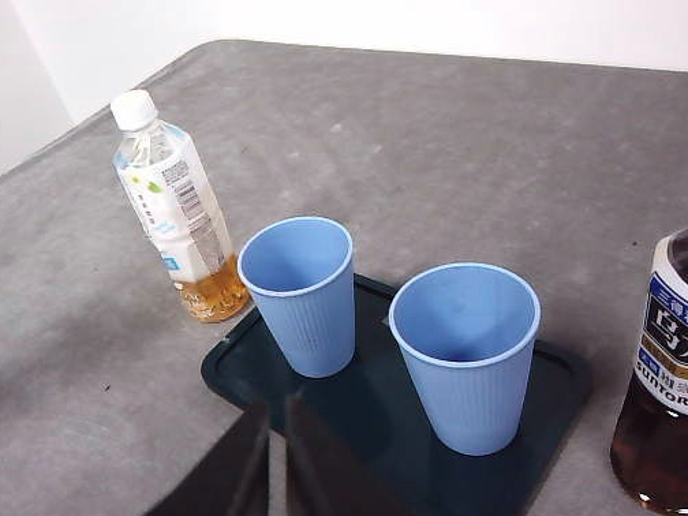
Say how far the tray near x=523, y=490 is from the pale bottle near x=178, y=212. -> 11.9 in
Does the pale bottle measure wider than 1 in across? -> yes
Find the distance between the tray and the camera. -> 14.9 in
